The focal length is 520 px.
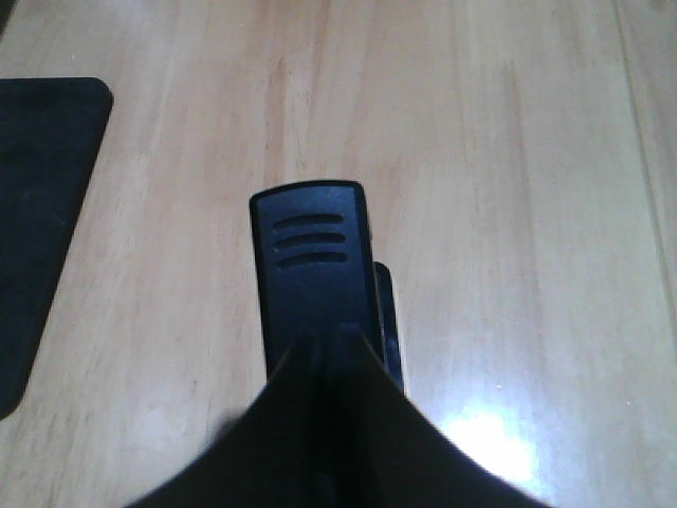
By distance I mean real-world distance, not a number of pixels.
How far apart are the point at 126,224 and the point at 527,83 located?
0.643 feet

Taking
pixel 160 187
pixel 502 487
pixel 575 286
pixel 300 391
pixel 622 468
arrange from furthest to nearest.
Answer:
pixel 160 187, pixel 575 286, pixel 622 468, pixel 300 391, pixel 502 487

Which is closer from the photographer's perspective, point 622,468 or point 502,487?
point 502,487

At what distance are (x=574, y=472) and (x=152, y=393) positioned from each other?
0.159m

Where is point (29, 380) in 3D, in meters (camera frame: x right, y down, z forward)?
(-0.124, 0.064, 0.222)

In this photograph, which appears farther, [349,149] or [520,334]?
[349,149]

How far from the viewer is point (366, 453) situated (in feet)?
0.228

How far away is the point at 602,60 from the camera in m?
0.240

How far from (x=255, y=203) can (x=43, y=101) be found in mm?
196

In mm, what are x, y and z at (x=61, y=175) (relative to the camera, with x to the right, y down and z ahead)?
(-127, -26, 255)

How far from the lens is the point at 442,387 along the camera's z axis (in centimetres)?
19.8

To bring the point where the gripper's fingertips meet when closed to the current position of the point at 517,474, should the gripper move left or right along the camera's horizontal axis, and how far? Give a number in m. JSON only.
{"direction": "right", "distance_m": 0.067}

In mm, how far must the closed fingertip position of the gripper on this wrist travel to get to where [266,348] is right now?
18

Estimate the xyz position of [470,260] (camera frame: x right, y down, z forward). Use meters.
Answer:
(0.059, 0.013, 0.214)

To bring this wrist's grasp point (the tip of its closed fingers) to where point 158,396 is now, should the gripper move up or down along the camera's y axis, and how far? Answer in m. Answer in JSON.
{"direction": "down", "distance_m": 0.037}

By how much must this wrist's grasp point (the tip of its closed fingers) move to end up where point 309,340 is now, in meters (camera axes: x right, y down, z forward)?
(-0.004, -0.007, -0.012)

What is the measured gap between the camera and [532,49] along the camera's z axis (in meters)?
0.248

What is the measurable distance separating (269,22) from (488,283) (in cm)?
18.0

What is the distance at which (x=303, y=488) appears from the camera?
6.1 cm

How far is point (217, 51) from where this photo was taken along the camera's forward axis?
282 mm

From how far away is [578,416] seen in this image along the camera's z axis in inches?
7.37

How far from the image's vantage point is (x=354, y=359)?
0.322ft

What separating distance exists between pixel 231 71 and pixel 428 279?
150 millimetres

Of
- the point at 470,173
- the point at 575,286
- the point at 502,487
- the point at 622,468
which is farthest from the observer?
the point at 470,173

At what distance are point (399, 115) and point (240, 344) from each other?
4.94 inches

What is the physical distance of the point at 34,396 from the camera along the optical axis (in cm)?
21.9

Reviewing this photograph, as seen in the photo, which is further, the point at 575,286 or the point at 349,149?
the point at 349,149
